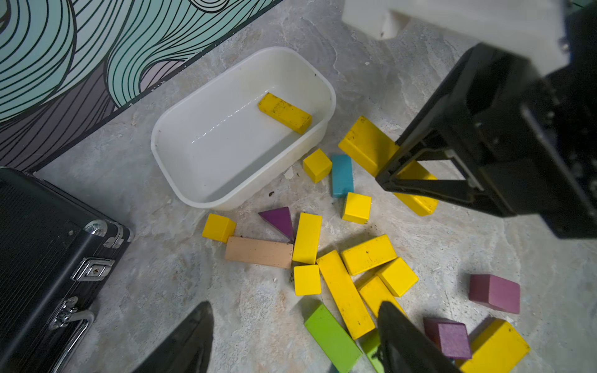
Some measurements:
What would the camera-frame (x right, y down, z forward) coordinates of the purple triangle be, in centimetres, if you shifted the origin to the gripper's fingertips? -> [-2.3, -1.8, 17.7]
